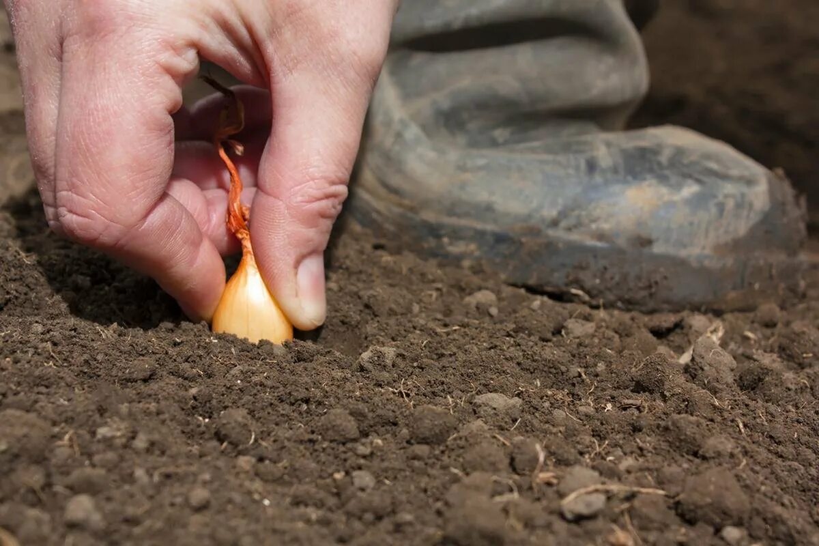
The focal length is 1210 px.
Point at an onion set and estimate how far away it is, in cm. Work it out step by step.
Location: (247, 280)
Opposite edges: (216, 81), (254, 341)
Size in the image = √((254 − 216)² + (341 − 81)²) = 263 px
Actual size ≈ 7.5 cm
Depth = focal length × actual size ÷ size in the image = 1210 × 7.5 ÷ 263 = 34.5 cm
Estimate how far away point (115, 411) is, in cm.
29.5
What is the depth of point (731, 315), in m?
0.41
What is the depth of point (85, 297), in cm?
36.1
